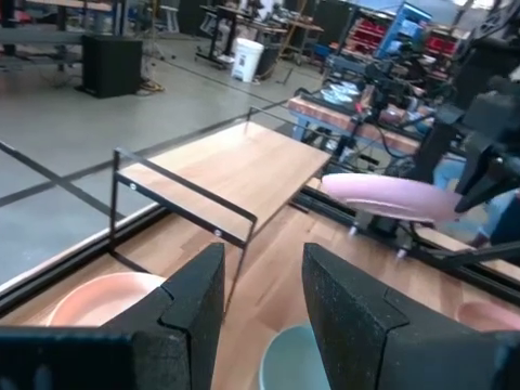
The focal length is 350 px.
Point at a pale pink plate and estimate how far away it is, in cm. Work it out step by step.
Pixel: (405, 199)
Edge pixels: (323, 186), (454, 207)
Span in pixels = sqrt((454 - 323)^2 + (207 - 186)^2) = 133 px
Physical span: about 15.7 cm
Depth = focal length * physical span / span in pixels = 350 * 15.7 / 133 = 41.3 cm
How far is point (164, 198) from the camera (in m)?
0.429
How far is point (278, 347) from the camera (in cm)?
44.6
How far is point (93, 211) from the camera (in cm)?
203.1
